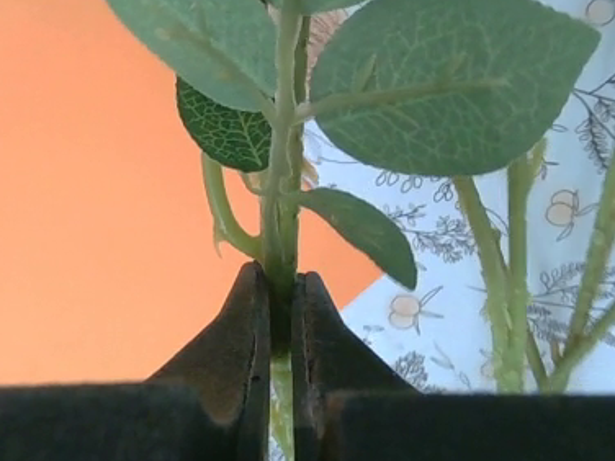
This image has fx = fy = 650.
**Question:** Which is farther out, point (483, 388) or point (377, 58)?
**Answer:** Point (483, 388)

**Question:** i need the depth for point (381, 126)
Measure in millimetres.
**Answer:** 116 millimeters

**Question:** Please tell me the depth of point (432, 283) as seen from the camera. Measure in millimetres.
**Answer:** 246 millimeters

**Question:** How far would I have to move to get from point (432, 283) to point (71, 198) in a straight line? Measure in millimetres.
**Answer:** 143 millimeters

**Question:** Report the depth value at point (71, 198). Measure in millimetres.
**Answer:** 249 millimeters

